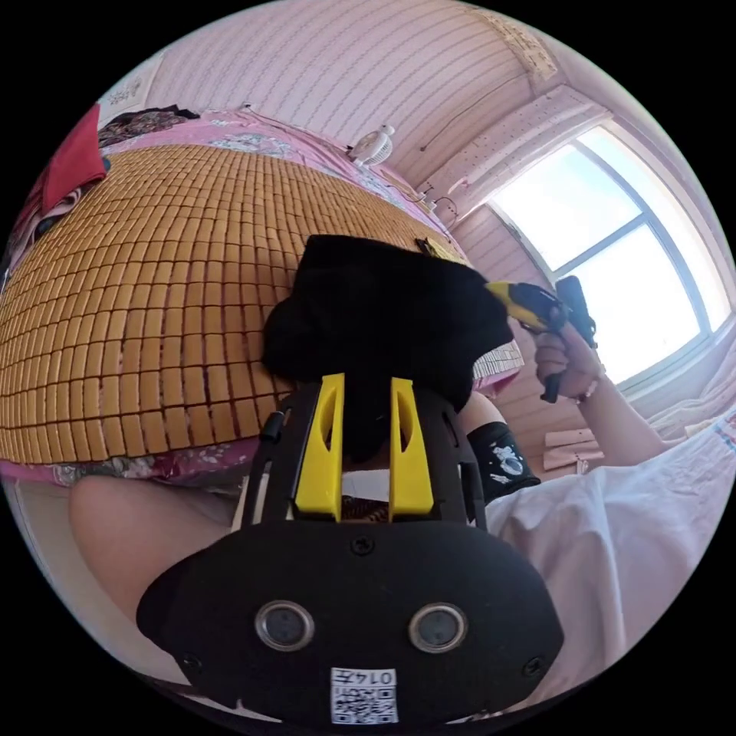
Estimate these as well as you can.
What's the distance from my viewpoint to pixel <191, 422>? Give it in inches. about 6.9 inches
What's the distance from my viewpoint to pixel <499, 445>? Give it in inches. about 15.2 inches
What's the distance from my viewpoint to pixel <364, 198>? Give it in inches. about 27.1 inches
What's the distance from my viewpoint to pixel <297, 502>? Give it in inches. about 2.4 inches
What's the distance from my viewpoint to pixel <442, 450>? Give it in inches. about 3.1 inches
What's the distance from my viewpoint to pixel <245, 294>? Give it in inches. about 10.3 inches
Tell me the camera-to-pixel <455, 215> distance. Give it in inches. about 63.4 inches
